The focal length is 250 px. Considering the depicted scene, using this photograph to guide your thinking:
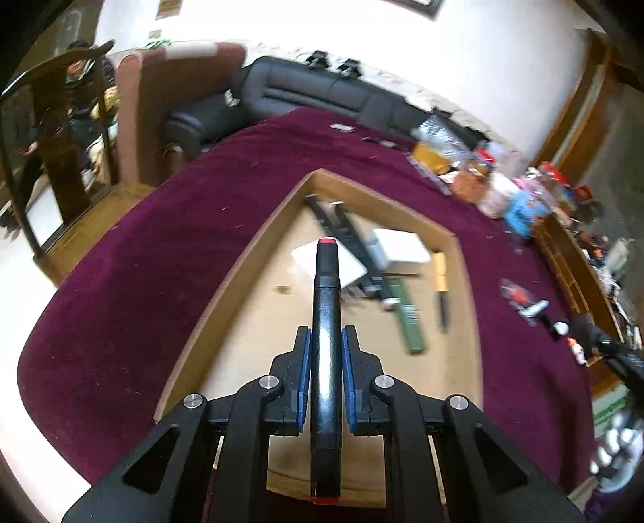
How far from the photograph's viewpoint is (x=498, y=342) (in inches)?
9.66

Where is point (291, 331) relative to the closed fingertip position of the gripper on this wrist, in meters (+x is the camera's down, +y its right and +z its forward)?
(0.009, -0.024, 0.048)

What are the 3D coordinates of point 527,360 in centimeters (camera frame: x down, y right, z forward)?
(12.4, 28.5, 24.2)

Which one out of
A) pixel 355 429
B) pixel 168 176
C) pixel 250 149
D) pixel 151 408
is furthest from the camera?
pixel 168 176

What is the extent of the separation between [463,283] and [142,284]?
0.989 feet

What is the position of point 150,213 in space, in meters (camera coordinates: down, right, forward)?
(-0.059, -0.173, 0.199)

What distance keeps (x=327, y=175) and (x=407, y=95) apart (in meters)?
1.50

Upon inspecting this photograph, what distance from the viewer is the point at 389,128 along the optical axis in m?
1.24

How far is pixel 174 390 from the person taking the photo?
100 mm

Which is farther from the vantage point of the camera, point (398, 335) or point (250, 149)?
point (250, 149)

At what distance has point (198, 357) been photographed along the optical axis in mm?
126

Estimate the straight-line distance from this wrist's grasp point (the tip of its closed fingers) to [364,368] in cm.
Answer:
4.7

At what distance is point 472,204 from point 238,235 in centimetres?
54.2

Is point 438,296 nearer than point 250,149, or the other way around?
point 438,296

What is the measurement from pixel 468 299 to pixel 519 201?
1.491 ft

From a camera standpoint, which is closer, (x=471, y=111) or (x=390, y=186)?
(x=390, y=186)

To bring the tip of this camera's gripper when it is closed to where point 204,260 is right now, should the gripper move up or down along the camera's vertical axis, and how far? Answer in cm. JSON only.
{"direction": "up", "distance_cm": 4.4}

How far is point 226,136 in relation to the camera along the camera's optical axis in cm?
107.7

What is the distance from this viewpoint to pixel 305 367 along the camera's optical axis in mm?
88

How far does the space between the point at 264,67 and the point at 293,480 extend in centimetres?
172.4

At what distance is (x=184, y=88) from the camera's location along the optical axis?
855mm

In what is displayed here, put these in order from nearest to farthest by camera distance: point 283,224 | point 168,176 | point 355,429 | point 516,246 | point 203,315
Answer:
1. point 355,429
2. point 203,315
3. point 283,224
4. point 516,246
5. point 168,176

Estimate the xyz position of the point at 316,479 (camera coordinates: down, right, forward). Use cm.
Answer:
(7.8, -0.3, 6.9)

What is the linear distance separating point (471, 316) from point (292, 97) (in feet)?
4.89

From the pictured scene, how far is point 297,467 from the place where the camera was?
0.386 feet

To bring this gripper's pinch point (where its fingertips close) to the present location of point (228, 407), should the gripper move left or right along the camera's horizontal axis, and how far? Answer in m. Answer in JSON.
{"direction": "left", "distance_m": 0.031}

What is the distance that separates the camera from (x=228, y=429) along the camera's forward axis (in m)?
0.05
